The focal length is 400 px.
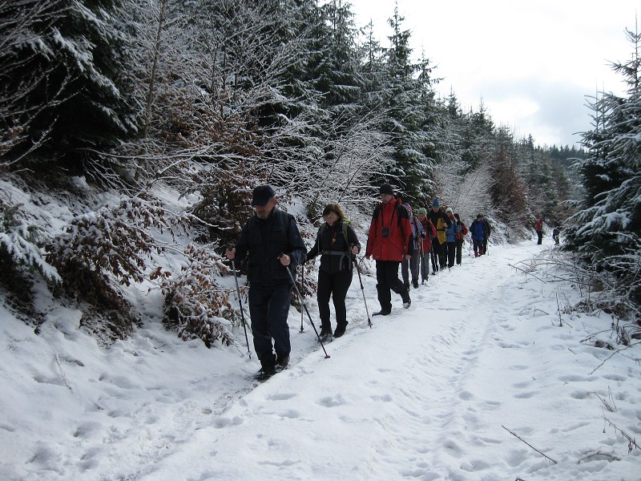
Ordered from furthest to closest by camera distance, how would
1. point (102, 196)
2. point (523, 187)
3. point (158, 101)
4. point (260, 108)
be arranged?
1. point (523, 187)
2. point (260, 108)
3. point (158, 101)
4. point (102, 196)

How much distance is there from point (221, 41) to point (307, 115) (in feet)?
9.71

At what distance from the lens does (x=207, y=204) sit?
7543 millimetres

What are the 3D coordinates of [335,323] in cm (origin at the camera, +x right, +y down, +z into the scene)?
(28, 157, 753)

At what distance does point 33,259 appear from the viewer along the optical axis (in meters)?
3.97

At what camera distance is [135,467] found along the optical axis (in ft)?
9.69

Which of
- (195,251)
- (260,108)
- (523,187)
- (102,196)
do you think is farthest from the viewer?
(523,187)

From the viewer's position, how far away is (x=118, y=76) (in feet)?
22.7

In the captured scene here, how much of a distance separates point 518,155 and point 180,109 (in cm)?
5721

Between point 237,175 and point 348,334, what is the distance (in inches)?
133

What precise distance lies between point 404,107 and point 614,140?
12.6m

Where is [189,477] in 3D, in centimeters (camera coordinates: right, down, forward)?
(-88, 159, 268)

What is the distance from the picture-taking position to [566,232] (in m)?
10.3

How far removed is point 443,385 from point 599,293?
4.83 m

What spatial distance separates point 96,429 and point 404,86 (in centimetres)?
1947

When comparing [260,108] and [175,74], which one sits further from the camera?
[260,108]

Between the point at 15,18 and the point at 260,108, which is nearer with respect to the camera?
the point at 15,18

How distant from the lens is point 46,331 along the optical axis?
13.5ft

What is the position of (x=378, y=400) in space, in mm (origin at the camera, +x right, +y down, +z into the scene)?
(558, 1534, 3816)

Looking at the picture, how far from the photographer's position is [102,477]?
2.82m

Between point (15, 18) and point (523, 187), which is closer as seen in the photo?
point (15, 18)

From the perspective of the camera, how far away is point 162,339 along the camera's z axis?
16.8ft

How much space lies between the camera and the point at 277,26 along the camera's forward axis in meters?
13.0
